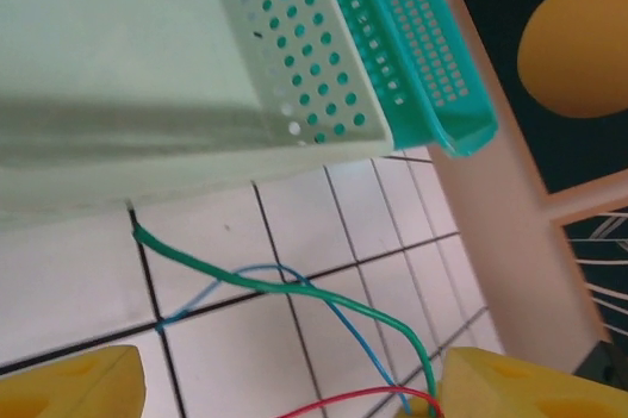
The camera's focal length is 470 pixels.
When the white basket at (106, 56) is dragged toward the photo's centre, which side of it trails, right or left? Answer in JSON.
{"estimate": "left"}
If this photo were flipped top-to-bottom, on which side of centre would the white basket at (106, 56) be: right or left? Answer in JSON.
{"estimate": "left"}
